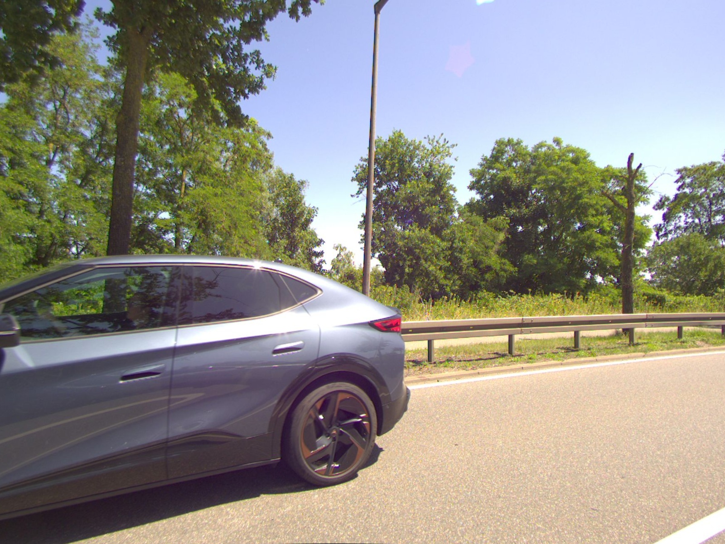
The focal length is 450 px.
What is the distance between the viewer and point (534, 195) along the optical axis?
32020mm

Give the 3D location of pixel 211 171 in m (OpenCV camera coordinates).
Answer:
(-7.09, -4.56, 20.61)

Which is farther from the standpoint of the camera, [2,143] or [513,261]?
[513,261]

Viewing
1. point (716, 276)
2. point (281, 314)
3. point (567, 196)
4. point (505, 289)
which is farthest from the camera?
point (716, 276)

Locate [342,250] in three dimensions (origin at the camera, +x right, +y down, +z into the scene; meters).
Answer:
(-2.17, -2.13, 46.31)

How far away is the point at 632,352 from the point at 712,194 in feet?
132

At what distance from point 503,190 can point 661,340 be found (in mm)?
21499

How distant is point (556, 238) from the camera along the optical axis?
30.1 metres

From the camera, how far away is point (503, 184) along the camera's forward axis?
3135 centimetres

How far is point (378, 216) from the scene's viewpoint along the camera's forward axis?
90.5 ft

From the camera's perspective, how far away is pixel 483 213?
105 ft

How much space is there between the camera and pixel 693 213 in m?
43.2

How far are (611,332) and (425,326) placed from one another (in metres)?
9.98

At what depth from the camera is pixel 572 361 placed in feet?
26.8

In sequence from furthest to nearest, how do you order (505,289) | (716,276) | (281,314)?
(716,276) > (505,289) > (281,314)

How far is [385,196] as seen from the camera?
963 inches

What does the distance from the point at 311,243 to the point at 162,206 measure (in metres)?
10.4

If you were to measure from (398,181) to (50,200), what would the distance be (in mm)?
15910

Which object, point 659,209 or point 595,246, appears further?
point 659,209

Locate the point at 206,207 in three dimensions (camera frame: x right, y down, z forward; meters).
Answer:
(-6.34, -2.49, 17.74)

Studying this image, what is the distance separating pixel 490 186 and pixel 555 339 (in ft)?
75.7

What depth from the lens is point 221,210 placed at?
17.9 metres

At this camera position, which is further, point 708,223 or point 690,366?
point 708,223
